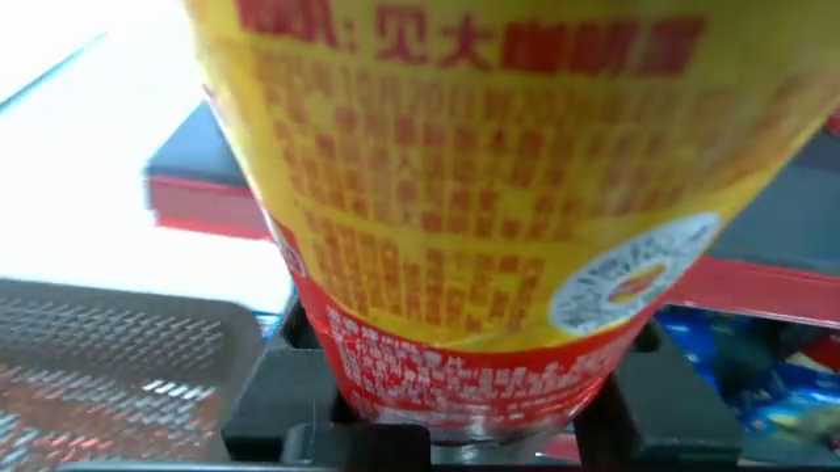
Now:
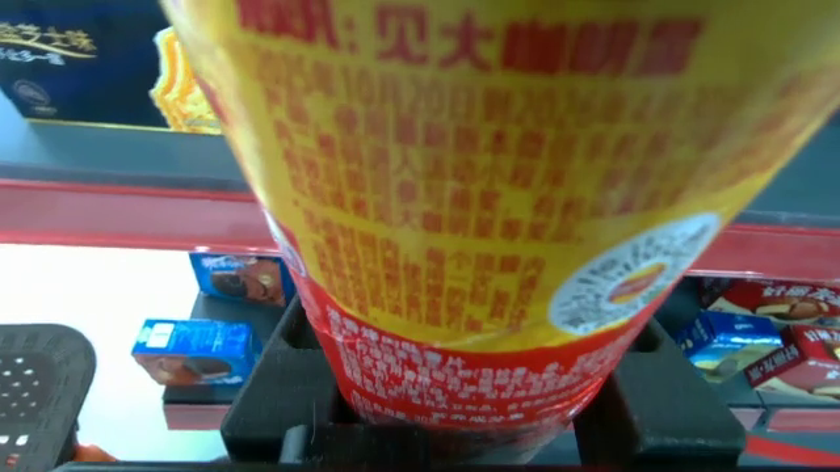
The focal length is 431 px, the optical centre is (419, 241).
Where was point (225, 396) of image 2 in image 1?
hidden
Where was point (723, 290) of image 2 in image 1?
[803, 345]
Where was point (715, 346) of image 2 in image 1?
[794, 401]
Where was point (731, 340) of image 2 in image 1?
[811, 396]
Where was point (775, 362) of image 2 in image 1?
out of view
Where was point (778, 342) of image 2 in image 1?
out of view
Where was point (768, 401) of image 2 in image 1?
out of view
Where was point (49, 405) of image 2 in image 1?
[235, 366]
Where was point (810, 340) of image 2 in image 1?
out of view
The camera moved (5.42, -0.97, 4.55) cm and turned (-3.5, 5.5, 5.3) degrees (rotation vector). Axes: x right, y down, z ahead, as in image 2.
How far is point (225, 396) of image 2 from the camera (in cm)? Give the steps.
Match in image 1: hidden, so can't triangulate
Estimated depth ≈ 53.7 cm
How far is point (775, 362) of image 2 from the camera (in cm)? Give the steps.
Match in image 1: out of view, so can't triangulate
Estimated depth ≈ 57.4 cm
